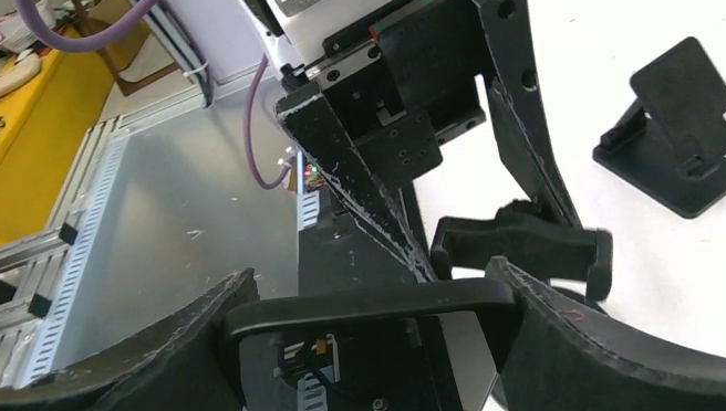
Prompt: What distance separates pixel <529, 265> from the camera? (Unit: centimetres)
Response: 21 cm.

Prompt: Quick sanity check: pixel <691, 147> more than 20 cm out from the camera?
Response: Yes

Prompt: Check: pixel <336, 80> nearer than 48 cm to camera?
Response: Yes

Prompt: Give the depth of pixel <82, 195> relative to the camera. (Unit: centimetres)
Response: Somewhere near 80 cm.

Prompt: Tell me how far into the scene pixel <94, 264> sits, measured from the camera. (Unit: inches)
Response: Pixel <94, 264> sits about 26 in away.

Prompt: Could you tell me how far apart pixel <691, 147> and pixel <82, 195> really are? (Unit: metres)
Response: Somewhere around 0.85 m.

